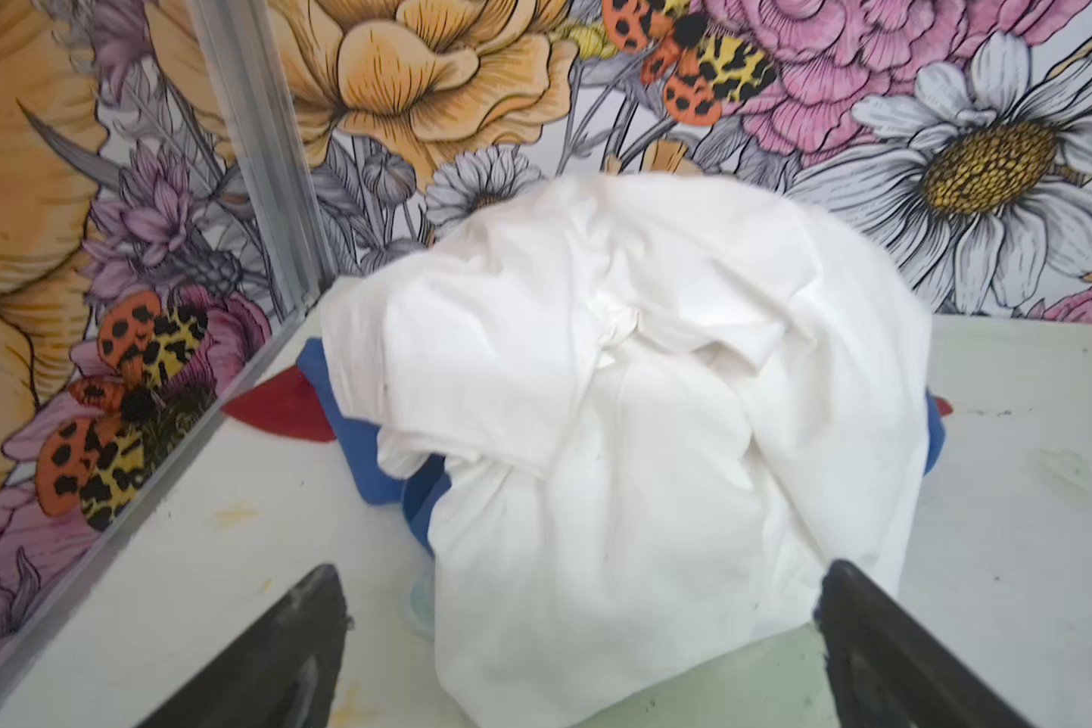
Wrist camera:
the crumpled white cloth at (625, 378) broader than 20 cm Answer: Yes
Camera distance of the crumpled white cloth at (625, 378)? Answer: Roughly 25.6 cm
